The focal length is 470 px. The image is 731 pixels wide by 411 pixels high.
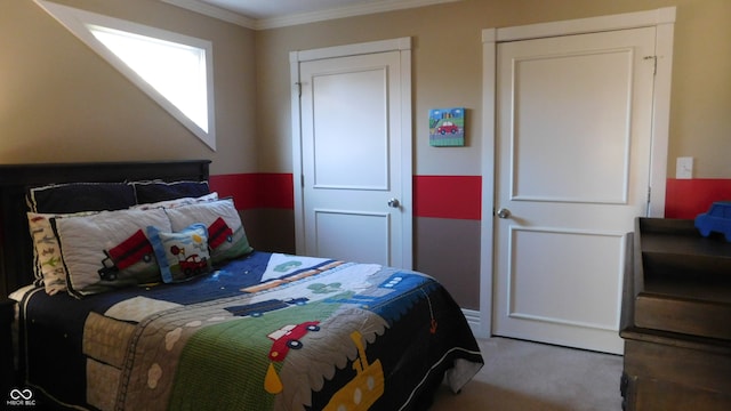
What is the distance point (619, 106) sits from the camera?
2.89m

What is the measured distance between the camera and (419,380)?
2.18m

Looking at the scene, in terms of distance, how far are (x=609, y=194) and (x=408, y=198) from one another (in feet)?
4.40

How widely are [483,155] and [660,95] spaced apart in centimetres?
108

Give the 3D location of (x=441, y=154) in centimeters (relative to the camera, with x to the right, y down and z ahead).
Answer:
(55, -37, 341)

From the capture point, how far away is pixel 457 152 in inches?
132

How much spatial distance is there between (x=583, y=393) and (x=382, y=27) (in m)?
2.74

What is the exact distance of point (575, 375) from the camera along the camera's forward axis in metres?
2.79

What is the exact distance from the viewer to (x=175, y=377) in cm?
170

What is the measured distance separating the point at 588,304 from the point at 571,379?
564mm

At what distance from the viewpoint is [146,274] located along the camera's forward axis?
7.72 feet

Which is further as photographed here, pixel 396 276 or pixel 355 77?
pixel 355 77

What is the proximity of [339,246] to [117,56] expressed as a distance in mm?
2056

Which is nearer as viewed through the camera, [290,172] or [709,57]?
[709,57]

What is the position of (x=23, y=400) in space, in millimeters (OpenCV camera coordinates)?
(-1553, 884, 2145)

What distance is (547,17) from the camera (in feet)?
9.87

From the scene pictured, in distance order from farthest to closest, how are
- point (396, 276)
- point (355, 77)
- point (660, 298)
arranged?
point (355, 77) > point (396, 276) > point (660, 298)

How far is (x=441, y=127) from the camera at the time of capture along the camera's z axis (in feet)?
11.0

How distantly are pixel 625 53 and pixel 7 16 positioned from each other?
342 cm

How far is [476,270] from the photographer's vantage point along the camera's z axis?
11.1 feet

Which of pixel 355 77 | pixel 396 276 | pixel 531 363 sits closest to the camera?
pixel 396 276

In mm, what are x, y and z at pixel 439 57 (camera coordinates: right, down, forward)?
(523, -1049, 3350)

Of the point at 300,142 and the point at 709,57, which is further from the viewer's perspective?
the point at 300,142
